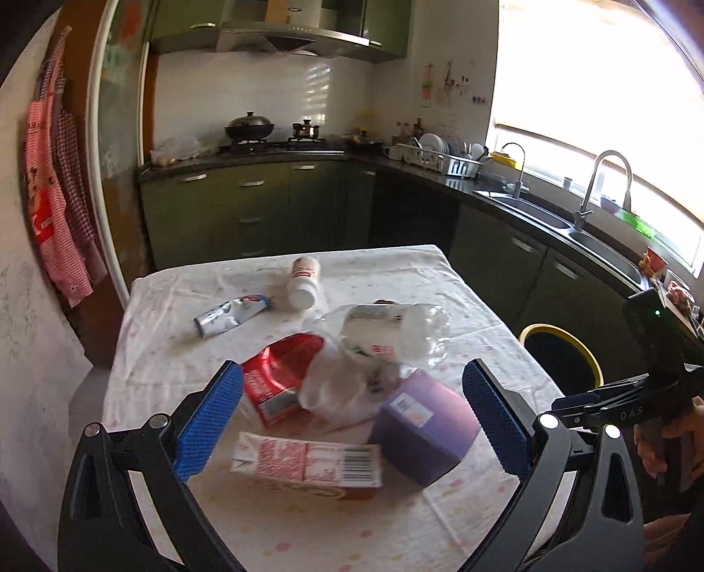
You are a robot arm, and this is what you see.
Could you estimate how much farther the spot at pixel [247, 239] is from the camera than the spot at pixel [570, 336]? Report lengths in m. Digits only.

1.05

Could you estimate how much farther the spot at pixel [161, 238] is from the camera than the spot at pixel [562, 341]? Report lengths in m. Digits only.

0.76

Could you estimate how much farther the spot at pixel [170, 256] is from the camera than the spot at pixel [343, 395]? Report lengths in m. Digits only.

1.08

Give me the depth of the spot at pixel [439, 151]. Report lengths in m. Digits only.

1.39

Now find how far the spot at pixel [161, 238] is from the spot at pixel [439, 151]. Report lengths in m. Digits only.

1.68

